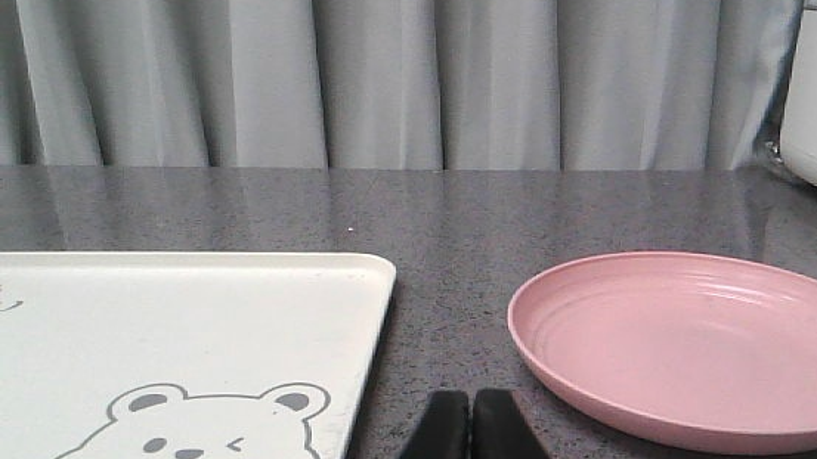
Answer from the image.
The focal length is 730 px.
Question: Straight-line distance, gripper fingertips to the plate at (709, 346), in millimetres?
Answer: 308

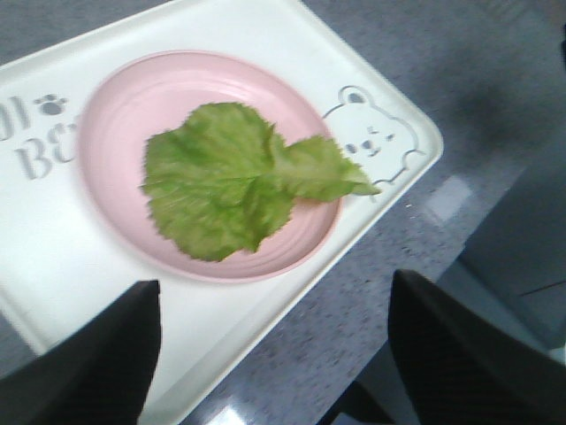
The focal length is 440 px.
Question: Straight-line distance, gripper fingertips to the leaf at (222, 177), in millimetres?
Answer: 208

